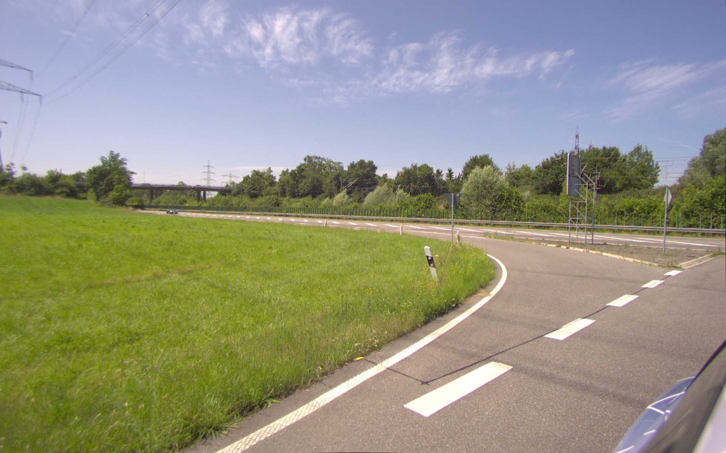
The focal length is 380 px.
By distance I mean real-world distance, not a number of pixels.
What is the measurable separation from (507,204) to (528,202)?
2.31 metres

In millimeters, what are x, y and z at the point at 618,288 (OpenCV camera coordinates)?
(6086, 1497, 8783)

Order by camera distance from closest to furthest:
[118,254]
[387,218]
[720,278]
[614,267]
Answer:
1. [720,278]
2. [614,267]
3. [118,254]
4. [387,218]

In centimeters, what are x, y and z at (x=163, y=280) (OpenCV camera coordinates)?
(-538, 155, 1038)

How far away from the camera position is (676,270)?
1175 centimetres

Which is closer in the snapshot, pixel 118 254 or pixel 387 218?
pixel 118 254

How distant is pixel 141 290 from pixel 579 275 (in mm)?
11668

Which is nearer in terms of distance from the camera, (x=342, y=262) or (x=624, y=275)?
(x=624, y=275)

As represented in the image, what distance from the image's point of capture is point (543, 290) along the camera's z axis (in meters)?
8.55

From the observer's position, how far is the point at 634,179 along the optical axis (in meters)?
61.4

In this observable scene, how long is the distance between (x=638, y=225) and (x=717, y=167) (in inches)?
1691

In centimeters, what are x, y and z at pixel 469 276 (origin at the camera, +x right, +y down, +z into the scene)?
(256, 120, 860)

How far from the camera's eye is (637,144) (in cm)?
7020

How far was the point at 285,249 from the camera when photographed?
17.9 m

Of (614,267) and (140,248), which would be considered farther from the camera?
(140,248)

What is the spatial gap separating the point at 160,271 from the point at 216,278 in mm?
1826

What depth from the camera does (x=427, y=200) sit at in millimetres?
54988

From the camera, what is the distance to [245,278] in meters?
10.6

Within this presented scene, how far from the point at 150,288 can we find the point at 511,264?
1153cm

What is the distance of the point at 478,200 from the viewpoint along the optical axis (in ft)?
158

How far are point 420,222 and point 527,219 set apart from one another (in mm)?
14520

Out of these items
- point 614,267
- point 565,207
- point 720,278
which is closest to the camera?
point 720,278

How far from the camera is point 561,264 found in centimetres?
1346
